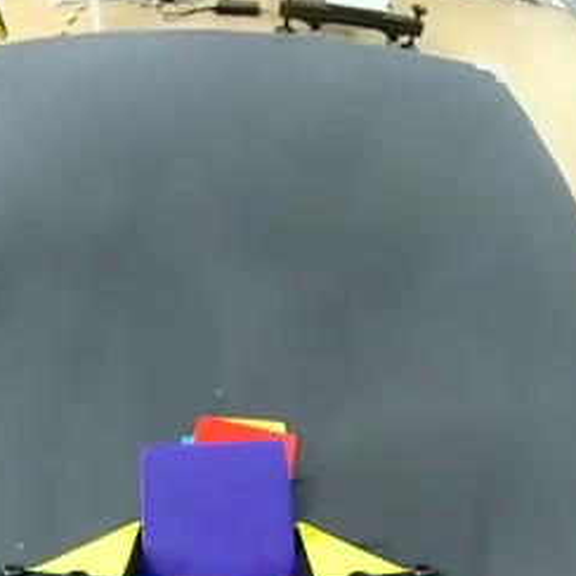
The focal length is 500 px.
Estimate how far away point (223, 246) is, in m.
0.332
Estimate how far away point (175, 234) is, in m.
0.336
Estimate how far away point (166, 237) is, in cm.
33.4
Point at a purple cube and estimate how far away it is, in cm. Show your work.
Position in the image: (218, 518)
Edge pixels: (143, 516), (292, 512)
Apparent size = sqrt((292 - 143)^2 + (516 - 512)^2) = 149 px
Actual size ≈ 2.9 cm
Depth = focal length * actual size / apparent size = 500 * 2.9 / 149 = 9.7 cm
